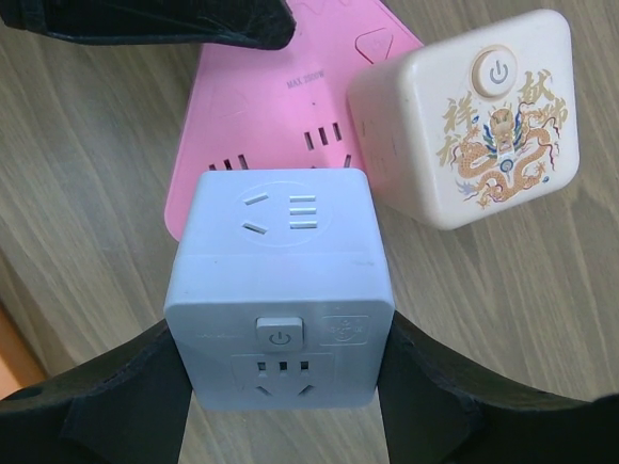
If a horizontal line swept down the image from its top edge, which would it touch first, the pink plastic power strip or the white adapter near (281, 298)? the pink plastic power strip
Does the white adapter fail to be farther from the camera than the pink plastic power strip? yes
Someone ordered these by distance from the lens, farthest first: the pink plastic power strip, then the white adapter. Is that correct or wrong? correct
